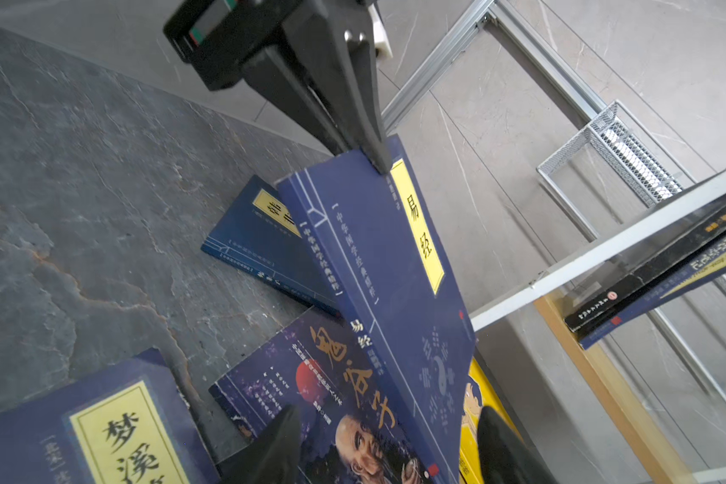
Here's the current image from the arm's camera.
Someone meant to say 'the left one' of the calligraphy book at (103, 444) and the navy book at (357, 211), as the camera sees them, but said 'the right one' by mistake. Which did they intend, the calligraphy book at (103, 444) or the navy book at (357, 211)?
Options: the calligraphy book | the navy book
Answer: the calligraphy book
If you packed items into a bag while scanning the picture left to right, would the calligraphy book at (103, 444) go in after the navy book at (357, 211)?
Options: no | yes
Answer: no
In a y-up frame laid over the photo, is the y component of the offset vector from the calligraphy book at (103, 444) toward the navy book at (357, 211) negative or positive?
Options: positive | negative
Answer: positive
